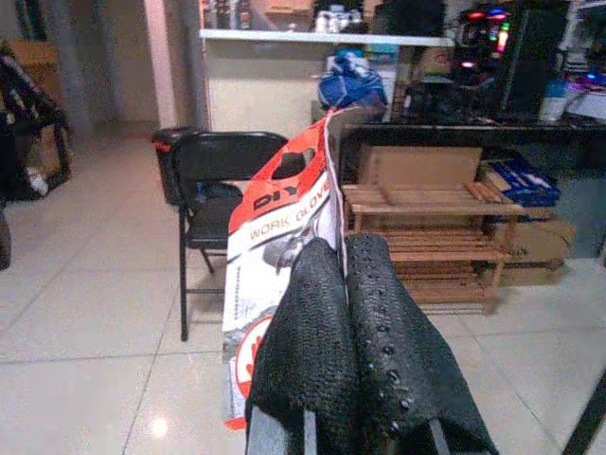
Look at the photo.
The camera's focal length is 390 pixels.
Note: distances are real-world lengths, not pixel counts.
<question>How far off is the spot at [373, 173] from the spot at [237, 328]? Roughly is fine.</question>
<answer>1228 millimeters</answer>
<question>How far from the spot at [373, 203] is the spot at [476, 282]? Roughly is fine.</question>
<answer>586 millimeters</answer>
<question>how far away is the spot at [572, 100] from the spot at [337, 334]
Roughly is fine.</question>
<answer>1816 millimeters</answer>
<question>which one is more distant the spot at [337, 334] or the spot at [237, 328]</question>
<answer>The spot at [237, 328]</answer>
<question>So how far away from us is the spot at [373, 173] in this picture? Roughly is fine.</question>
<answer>1316 millimeters</answer>
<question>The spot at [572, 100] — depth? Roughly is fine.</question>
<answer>1471 millimeters</answer>
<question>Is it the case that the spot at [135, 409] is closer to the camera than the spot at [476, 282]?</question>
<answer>Yes</answer>
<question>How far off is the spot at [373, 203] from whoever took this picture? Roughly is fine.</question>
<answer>1185 millimeters</answer>
